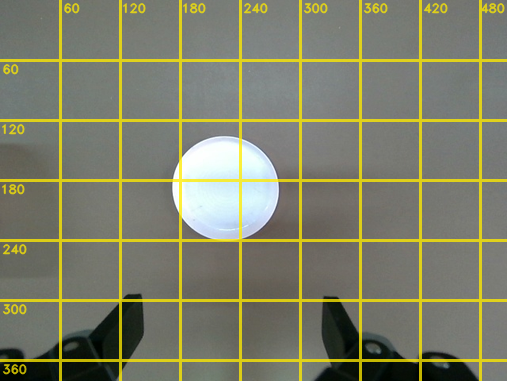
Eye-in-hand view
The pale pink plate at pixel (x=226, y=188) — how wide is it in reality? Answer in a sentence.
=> I'd put it at 18.6cm.
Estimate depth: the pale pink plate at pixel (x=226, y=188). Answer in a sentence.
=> The pale pink plate at pixel (x=226, y=188) sits about 54.5cm away.
